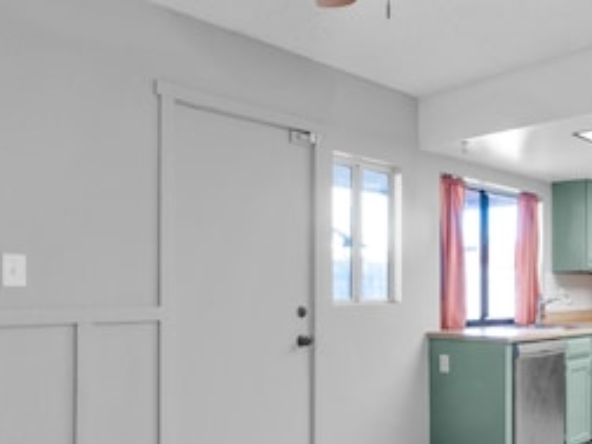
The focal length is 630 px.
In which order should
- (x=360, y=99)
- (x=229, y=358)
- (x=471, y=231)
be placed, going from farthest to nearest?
(x=471, y=231)
(x=360, y=99)
(x=229, y=358)

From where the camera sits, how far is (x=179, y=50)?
128 inches

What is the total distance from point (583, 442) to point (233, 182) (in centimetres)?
313

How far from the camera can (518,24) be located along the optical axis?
310cm

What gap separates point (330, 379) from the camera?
143 inches

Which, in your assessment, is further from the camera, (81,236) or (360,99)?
(360,99)

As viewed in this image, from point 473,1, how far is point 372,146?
1275mm

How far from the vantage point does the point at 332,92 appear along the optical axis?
3.83 metres

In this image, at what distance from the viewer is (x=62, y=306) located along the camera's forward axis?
9.20 ft

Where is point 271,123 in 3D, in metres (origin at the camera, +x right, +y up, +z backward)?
(-0.10, 0.51, -3.53)

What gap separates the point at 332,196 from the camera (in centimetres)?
383

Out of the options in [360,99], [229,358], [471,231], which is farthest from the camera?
[471,231]

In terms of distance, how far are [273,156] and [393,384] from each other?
164 centimetres

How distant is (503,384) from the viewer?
12.1ft

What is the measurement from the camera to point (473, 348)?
392cm

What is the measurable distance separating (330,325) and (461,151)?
159 cm

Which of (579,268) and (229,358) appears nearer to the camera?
(229,358)

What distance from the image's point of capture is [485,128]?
385 centimetres

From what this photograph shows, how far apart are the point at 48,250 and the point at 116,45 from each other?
953mm

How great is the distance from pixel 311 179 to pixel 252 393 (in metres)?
1.23

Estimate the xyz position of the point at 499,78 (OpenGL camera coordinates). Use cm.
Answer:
(125, 86, -380)

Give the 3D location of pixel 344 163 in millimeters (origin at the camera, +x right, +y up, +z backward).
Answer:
(323, 344, -3936)
